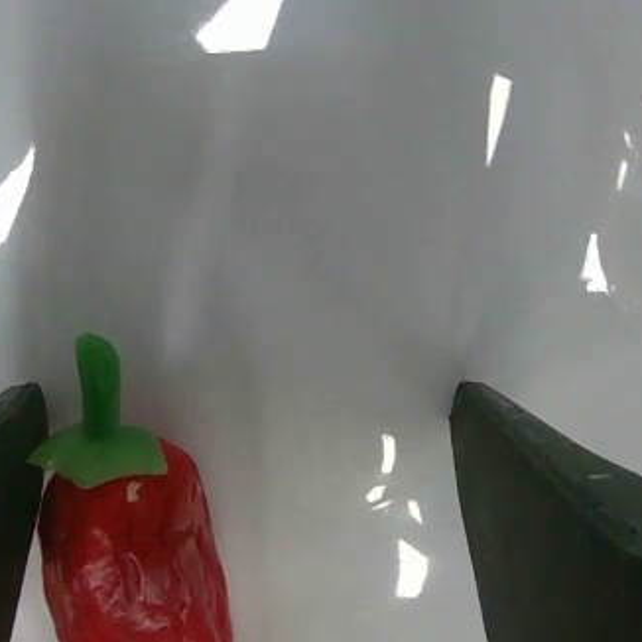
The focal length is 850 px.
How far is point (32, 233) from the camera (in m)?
0.140
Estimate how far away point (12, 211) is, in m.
0.139
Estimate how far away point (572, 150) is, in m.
0.135
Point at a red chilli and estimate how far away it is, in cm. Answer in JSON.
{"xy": [140, 613], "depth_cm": 12.8}
